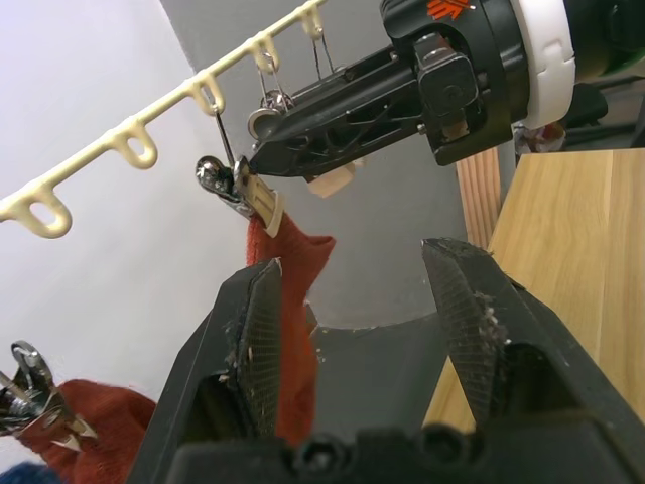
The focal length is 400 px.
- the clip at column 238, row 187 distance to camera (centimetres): 15.6
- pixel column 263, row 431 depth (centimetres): 7.3
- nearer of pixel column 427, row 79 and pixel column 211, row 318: pixel column 211, row 318
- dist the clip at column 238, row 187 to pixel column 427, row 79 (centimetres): 8.0
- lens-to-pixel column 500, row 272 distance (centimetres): 7.7
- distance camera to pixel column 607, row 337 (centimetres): 27.9
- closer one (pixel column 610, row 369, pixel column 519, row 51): pixel column 519, row 51
